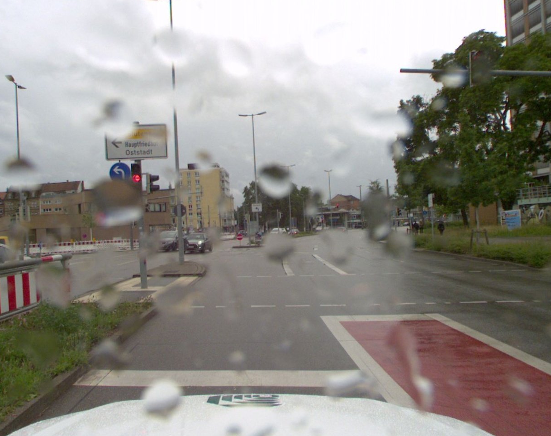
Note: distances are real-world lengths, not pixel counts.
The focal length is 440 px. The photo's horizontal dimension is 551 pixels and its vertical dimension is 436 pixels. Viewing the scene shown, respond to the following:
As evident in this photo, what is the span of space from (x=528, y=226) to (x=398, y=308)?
29845 millimetres

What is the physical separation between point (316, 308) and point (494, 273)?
8.18m

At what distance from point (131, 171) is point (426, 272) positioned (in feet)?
32.4

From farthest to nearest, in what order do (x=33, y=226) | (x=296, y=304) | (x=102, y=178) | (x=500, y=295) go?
(x=33, y=226) → (x=102, y=178) → (x=500, y=295) → (x=296, y=304)

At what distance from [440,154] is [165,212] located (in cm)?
3781

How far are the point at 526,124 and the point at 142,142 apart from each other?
130 feet

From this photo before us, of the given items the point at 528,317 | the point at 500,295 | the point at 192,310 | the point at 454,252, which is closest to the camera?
the point at 528,317

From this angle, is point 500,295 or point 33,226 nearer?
point 500,295

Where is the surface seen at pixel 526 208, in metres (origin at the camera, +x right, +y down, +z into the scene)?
(19.72, -0.71, 36.88)

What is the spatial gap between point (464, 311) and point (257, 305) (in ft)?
12.6

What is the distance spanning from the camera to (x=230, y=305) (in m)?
9.04

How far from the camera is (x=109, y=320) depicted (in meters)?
6.40

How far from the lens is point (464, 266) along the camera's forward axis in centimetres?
1683

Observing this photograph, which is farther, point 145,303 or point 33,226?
point 33,226

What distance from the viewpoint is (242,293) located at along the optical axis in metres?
11.0

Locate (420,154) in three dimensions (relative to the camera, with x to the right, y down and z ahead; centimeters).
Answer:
(1552, -681, 4972)

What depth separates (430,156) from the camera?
4759cm

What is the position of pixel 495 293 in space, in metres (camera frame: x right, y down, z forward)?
(4.76, 1.65, 10.10)

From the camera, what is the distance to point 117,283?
12.9m

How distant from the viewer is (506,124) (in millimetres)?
48412

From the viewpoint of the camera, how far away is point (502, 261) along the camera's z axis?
57.6ft

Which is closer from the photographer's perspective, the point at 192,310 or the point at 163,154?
the point at 192,310

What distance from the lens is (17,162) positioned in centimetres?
2912
